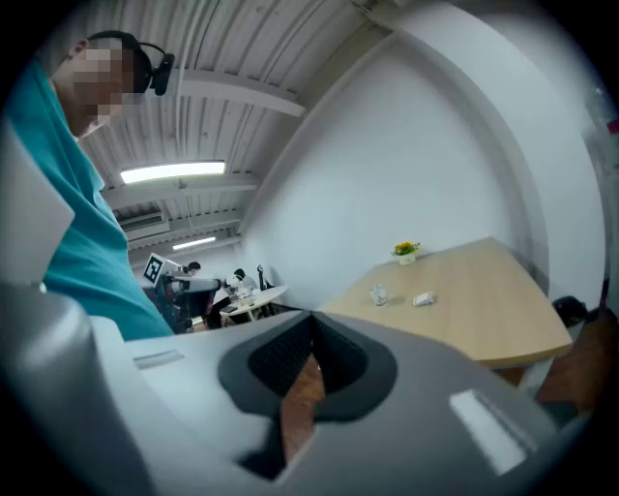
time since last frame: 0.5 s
<question>The surface at column 285, row 187 vs the surface at column 377, row 290: how much deeper into the scene is the first? No need to be exact.</question>
<answer>1.59 m</answer>
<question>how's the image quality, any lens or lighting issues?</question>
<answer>Strong fisheye distortion with dark corners, a bit soft, but the room is lit well enough to see the table.</answer>
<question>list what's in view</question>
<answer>A wooden table with yellow flowers in a pot, a clear cup and a small white item, plus a person in a teal shirt, people at a white table further back, and ceiling lights.</answer>
<question>What's the camera depth reading for the packet @ column 423, row 301? No need to be exact.</question>
<answer>0.45 m</answer>
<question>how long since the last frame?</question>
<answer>0.5 s</answer>
<question>Kindly provide the distance between the cup @ column 377, row 295 and the packet @ column 423, row 301. No need to be exact.</question>
<answer>0.19 m</answer>
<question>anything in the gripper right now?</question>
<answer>No, nothing between the fingers.</answer>
